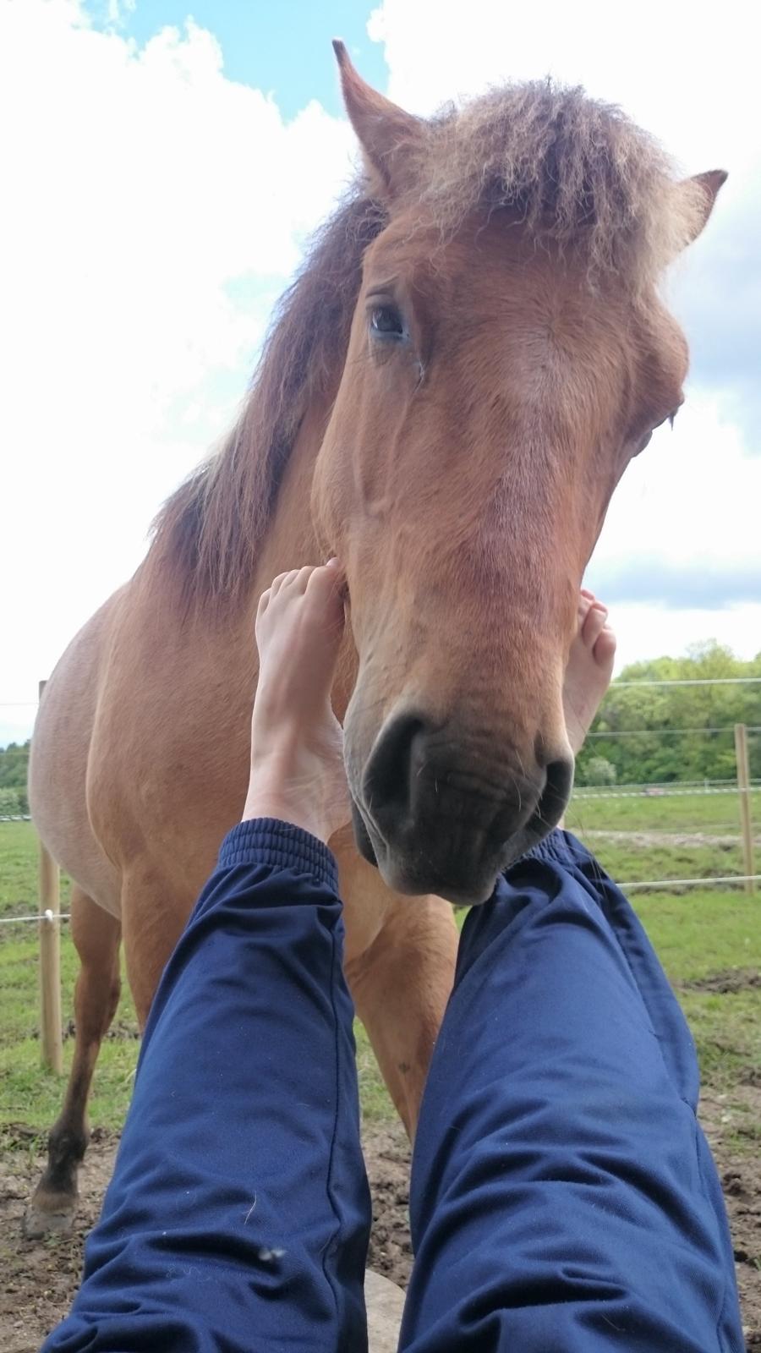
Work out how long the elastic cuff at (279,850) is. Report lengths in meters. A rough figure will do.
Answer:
Approx. 0.1 m.
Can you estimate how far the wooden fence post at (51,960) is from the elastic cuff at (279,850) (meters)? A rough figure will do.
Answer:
Approx. 2.9 m.
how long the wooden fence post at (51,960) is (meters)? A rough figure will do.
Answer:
Approx. 1.2 m.
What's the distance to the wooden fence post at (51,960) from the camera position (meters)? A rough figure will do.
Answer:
Approx. 3.7 m.
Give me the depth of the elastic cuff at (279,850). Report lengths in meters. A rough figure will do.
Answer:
Approx. 1.0 m.
